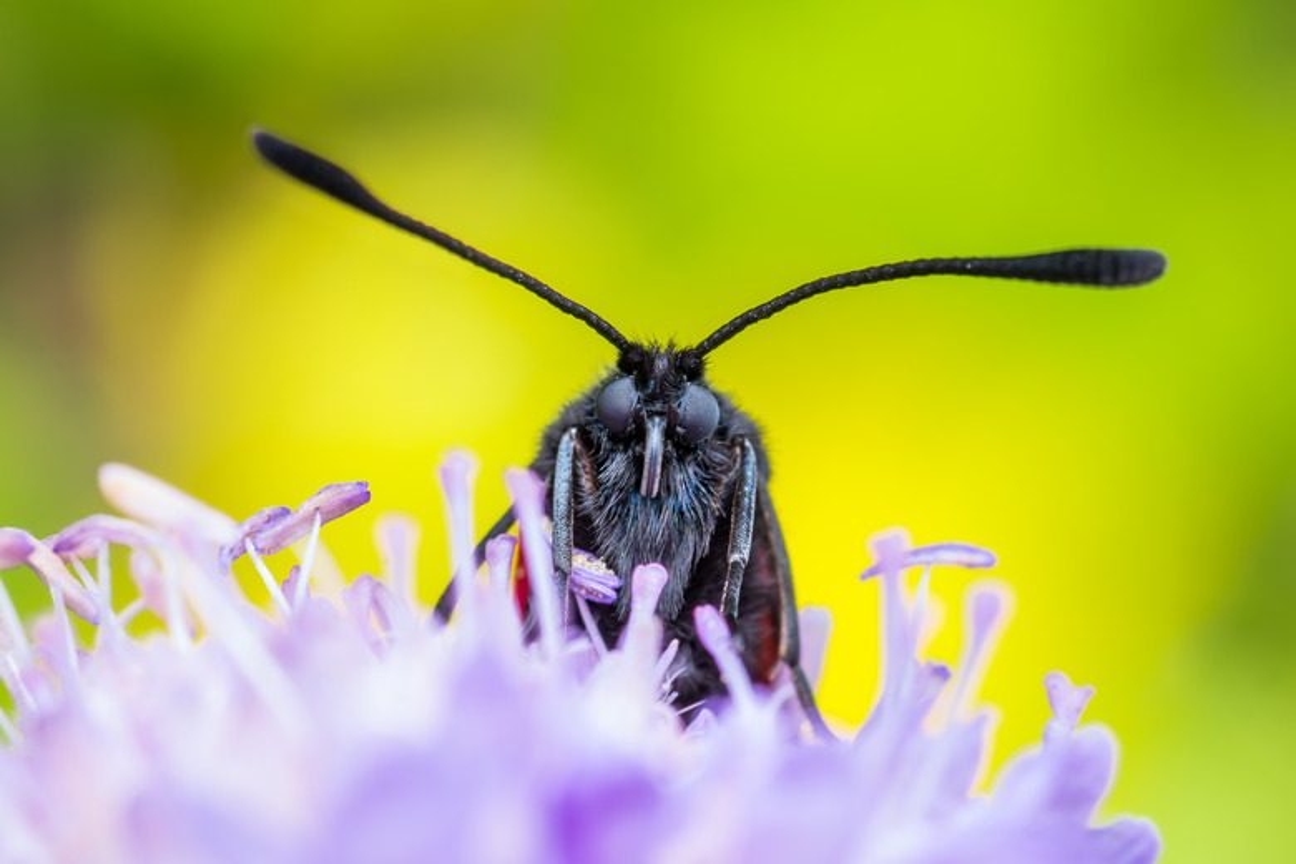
**Question:** Determine the distance from the black moth at (685, 451) to the spot at pixel (419, 700). Roughly is fine.
**Answer:** 11 millimeters

**Question:** Could you estimate how far the spot at pixel (725, 524) is from the camera?
A. 45 millimeters
B. 63 millimeters
**Answer:** A

**Question:** Give me the range from the camera to the black moth at (685, 451).
A. 30 millimeters
B. 44 millimeters
**Answer:** B

